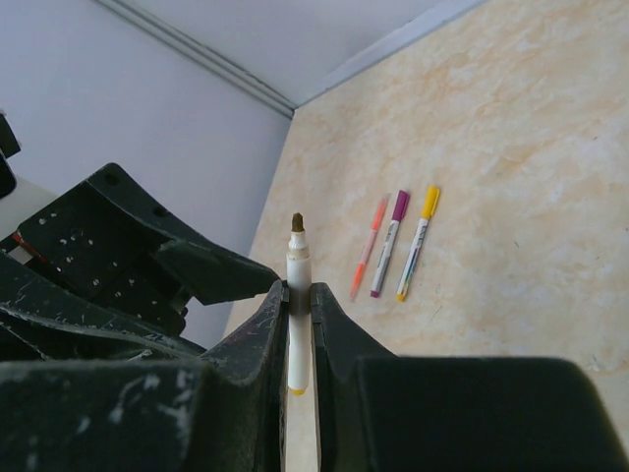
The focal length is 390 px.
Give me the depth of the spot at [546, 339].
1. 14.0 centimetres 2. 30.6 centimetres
2. 30.6 centimetres
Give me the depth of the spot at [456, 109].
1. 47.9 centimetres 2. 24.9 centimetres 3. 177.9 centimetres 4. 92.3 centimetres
1. 47.9 centimetres
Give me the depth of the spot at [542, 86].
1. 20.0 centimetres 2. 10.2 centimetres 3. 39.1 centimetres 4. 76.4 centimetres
3. 39.1 centimetres
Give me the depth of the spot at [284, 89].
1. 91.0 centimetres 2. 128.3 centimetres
1. 91.0 centimetres
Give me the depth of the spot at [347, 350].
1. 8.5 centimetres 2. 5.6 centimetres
1. 8.5 centimetres
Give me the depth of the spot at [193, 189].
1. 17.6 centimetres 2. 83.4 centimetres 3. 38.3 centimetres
2. 83.4 centimetres
